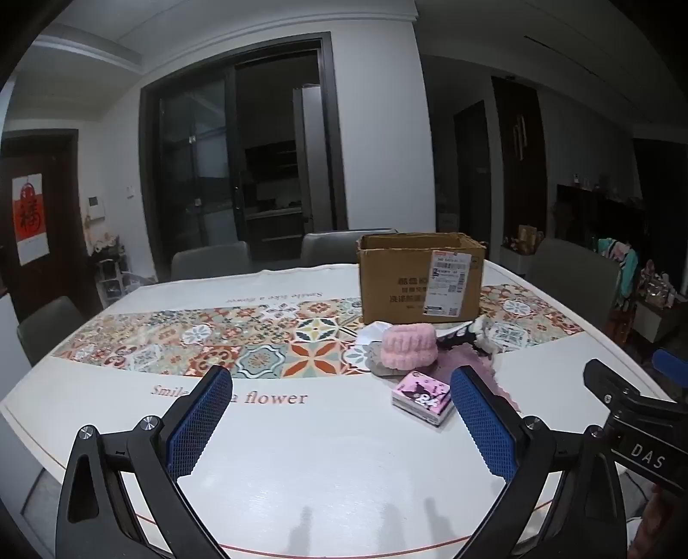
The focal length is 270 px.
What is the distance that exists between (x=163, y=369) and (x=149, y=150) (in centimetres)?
199.7

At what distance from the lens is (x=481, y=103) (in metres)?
2.127

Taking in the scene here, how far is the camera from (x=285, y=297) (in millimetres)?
679

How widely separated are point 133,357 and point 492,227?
10.587ft

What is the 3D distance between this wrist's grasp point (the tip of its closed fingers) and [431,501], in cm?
18.8

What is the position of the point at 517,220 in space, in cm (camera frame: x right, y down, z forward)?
(190.4, -77.6, 230.7)

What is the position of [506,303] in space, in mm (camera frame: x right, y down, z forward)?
(384, 26, 529)

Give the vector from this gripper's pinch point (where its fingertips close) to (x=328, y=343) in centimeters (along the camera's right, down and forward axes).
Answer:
(-2.2, 5.5, 33.1)

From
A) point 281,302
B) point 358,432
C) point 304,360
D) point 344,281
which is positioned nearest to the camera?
point 358,432

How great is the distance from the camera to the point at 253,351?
1.485 ft

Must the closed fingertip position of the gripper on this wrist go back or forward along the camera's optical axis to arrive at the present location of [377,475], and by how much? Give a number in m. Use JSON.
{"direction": "forward", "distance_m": 0.087}

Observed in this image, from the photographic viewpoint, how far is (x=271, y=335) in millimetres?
500

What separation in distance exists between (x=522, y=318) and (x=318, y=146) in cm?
162.9

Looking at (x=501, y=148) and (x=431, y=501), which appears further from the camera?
(x=501, y=148)

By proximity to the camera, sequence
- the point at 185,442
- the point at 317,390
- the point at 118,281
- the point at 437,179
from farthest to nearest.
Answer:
the point at 437,179, the point at 118,281, the point at 317,390, the point at 185,442

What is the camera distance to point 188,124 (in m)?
1.440

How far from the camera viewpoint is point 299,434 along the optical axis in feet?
0.905

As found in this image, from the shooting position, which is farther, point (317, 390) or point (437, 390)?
point (317, 390)

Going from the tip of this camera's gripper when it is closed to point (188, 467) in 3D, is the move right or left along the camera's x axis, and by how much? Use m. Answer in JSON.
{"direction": "left", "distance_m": 0.050}

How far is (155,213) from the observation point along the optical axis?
1.651m

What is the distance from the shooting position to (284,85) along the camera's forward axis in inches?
97.36

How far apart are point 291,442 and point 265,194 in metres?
3.865

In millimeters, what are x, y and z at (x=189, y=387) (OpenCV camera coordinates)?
(-243, 153, 355)

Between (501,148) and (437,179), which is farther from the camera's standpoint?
(437,179)

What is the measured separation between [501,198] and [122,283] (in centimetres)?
364.8

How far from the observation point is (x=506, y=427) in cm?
6.3

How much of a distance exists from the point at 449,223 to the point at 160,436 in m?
3.983
